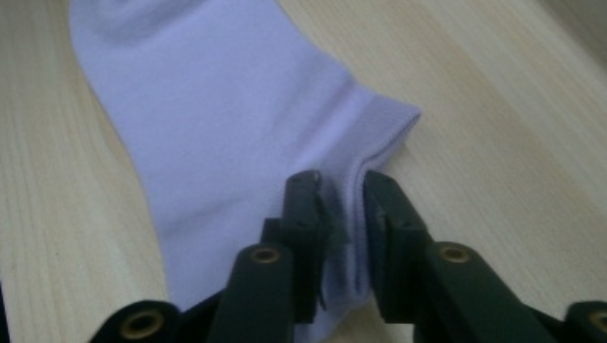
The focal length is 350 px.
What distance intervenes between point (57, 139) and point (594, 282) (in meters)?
0.200

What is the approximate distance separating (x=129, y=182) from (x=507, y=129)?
14.2 cm

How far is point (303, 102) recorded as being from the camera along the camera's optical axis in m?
0.123

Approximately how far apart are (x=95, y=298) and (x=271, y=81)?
98 millimetres

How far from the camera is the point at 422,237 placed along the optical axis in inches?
2.74

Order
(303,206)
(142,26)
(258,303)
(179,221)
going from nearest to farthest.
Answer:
(258,303) < (303,206) < (179,221) < (142,26)

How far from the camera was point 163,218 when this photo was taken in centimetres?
11.5

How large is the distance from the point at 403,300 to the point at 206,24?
131 mm

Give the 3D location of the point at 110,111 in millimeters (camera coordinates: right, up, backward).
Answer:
(-79, 24, -143)

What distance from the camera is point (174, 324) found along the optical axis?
5.4 centimetres

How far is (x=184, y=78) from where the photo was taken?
0.138 metres

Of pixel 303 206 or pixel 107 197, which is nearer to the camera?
pixel 303 206

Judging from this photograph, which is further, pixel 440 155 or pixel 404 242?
pixel 440 155

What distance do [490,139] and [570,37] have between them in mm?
57

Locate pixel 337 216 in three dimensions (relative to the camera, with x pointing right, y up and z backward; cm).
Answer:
(0.9, -1.2, -9.3)

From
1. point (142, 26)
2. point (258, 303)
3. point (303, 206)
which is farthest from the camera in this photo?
point (142, 26)

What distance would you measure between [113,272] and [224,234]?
49mm

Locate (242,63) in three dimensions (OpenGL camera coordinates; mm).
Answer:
(-24, 42, -137)

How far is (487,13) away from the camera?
14.4 centimetres

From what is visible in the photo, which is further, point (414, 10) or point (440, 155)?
point (414, 10)

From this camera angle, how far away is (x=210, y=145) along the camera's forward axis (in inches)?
4.79

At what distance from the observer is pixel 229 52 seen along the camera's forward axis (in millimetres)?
140

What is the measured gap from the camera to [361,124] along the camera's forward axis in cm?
11.2
